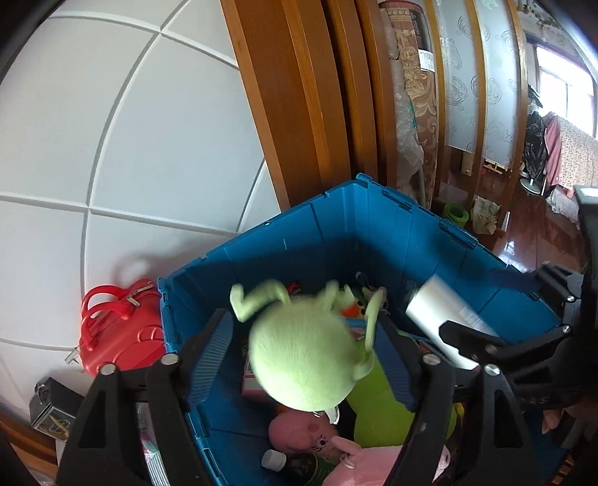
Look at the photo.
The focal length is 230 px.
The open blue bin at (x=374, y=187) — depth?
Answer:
37 cm.
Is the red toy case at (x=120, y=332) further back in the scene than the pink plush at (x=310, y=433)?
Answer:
yes
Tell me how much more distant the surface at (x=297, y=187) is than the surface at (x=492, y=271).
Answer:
Looks like 35 cm.
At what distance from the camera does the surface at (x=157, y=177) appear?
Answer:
About 42 cm.
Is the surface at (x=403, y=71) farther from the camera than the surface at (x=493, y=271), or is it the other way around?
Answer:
The surface at (x=403, y=71) is further.
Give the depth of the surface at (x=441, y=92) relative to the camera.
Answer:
Somewhere near 72 cm.
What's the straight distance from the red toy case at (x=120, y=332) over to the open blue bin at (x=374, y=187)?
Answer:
approx 57 cm
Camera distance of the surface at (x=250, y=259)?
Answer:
Its depth is about 38 cm.
